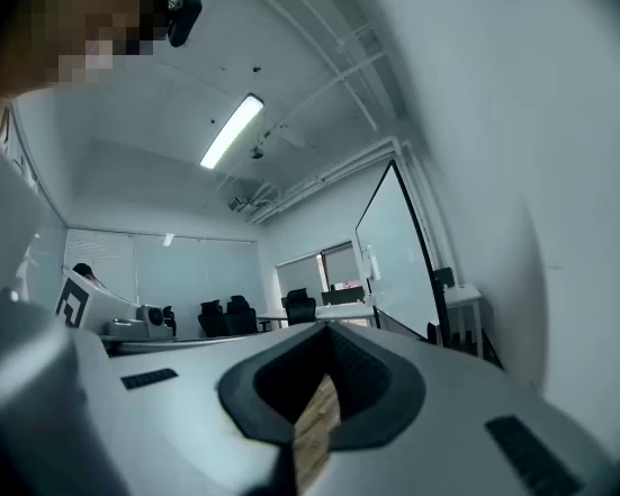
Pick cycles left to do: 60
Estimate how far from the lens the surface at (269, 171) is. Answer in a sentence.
The z-distance from the camera to the surface at (269, 171) is 3.40 metres.

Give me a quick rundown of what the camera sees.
It's a wide-angle view of an office-like room, with pale gripper parts filling the foreground. Several dark chairs and white tables sit toward the back, with a framed whiteboard on the right. Pipes run along the ceiling and part of a person, pixelated, shows at the top left.

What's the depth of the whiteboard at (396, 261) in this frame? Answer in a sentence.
The camera is separated from the whiteboard at (396, 261) by 0.89 metres.

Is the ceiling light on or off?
Switched on

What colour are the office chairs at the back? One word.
Black

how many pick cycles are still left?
There are 60 pick cycles left.

